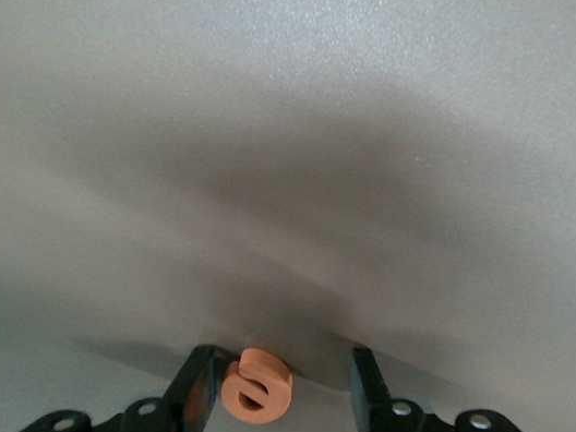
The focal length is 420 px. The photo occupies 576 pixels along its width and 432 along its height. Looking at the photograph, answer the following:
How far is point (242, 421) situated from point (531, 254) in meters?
0.12

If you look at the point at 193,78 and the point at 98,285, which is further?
the point at 98,285

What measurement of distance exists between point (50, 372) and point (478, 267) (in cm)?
16.2

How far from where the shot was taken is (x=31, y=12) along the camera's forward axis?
0.412ft

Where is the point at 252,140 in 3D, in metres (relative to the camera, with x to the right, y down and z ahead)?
(-0.011, -0.023, 0.131)

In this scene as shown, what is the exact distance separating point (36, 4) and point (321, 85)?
86 millimetres

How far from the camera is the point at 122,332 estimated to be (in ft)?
0.52

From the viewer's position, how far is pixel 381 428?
0.10 m

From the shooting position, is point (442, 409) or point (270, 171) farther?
point (442, 409)

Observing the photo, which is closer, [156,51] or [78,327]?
[156,51]

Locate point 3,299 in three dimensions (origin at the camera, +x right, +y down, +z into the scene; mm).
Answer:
(-103, 30, 157)

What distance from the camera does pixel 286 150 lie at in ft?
0.43

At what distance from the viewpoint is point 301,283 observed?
145 millimetres

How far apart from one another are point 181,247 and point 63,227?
0.133ft

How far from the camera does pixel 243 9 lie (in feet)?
0.39

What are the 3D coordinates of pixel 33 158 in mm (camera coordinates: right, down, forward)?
(-82, -19, 140)

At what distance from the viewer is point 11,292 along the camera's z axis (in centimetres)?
15.6

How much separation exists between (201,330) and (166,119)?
0.244 feet

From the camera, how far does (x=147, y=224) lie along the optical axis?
0.469ft

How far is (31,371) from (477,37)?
0.637 ft

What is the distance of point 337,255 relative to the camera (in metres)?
0.14
